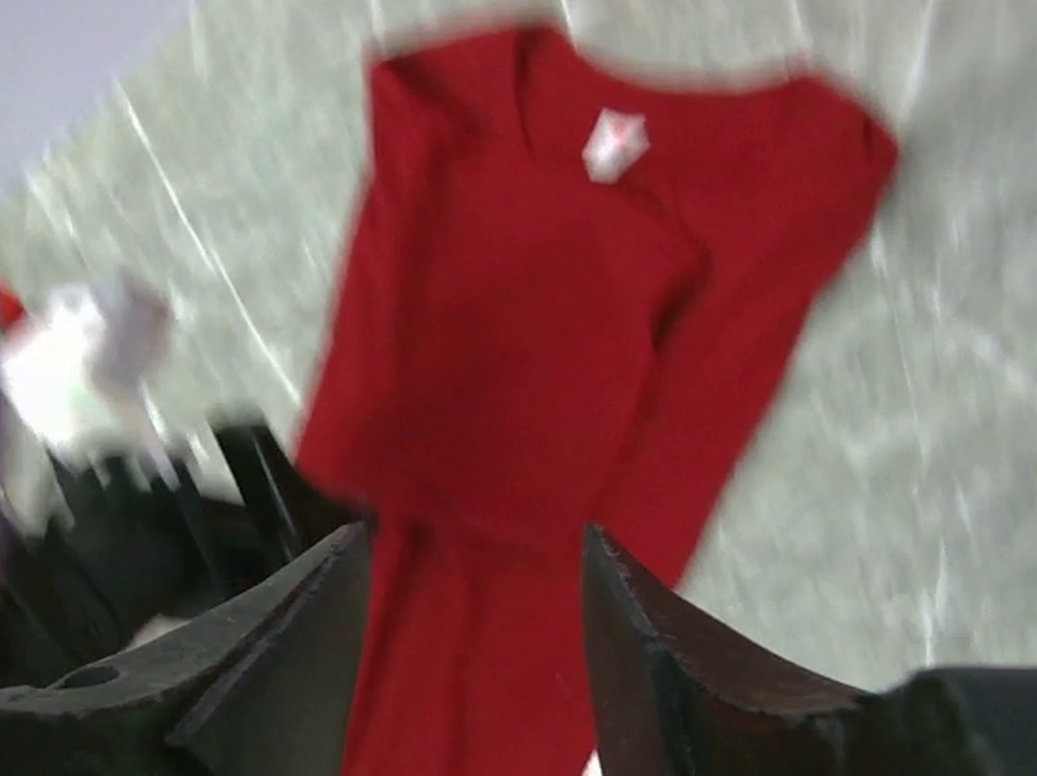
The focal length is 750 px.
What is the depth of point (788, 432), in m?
0.34
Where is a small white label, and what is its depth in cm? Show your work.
Pixel: (617, 143)
Endpoints: (600, 181), (632, 114)
Span in the image = sqrt((632 - 600)^2 + (181 - 114)^2) = 74 px
Real span ≈ 3.6 cm
Distance = focal length * real span / span in the image = 750 * 3.6 / 74 = 36.5 cm
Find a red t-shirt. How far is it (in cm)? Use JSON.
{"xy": [562, 347], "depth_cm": 38.6}
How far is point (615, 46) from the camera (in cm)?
38.1
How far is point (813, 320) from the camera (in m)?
0.34
